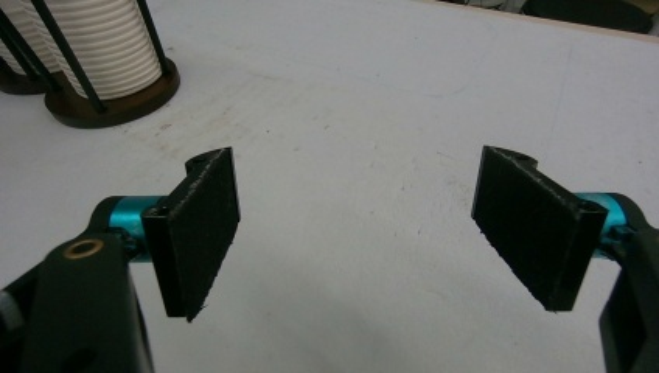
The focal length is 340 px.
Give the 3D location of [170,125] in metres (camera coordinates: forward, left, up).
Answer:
(0.268, 0.126, 0.048)

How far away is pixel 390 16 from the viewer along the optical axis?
0.40 meters

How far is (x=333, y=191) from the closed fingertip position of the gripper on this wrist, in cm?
10.1

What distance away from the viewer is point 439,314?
6.23 inches

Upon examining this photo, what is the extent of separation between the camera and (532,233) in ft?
0.27

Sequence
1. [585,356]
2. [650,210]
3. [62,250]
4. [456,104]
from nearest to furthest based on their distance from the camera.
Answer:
1. [62,250]
2. [585,356]
3. [650,210]
4. [456,104]

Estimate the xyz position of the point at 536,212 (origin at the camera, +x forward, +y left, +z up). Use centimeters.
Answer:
(8.2, -5.0, -0.6)

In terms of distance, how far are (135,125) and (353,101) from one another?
0.580 ft

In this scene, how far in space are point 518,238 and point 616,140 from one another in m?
0.22

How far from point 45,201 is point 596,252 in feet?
0.92

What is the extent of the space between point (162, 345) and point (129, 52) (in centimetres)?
22.6

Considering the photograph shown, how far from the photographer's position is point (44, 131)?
26.7 centimetres

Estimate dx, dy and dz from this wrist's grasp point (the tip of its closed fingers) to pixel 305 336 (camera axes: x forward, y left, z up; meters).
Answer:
(0.041, 0.020, -0.062)

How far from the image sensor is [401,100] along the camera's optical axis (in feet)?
0.92

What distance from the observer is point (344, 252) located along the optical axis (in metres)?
0.18

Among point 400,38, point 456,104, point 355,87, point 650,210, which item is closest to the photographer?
point 650,210

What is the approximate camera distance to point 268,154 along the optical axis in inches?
9.44

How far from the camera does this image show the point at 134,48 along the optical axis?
267 millimetres

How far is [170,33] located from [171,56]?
0.205 feet

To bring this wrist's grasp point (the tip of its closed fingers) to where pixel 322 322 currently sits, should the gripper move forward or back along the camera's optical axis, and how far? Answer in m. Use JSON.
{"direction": "forward", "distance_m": 0.045}

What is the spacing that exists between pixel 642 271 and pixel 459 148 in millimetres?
181

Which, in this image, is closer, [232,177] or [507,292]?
[232,177]

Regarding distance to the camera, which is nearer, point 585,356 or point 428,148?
point 585,356

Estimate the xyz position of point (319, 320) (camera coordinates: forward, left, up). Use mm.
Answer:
(158, 5, -63)

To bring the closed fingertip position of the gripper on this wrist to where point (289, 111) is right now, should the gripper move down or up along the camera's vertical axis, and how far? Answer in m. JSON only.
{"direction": "up", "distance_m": 0.067}

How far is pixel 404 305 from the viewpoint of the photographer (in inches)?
6.37

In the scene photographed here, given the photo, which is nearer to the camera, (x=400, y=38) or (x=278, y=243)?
(x=278, y=243)
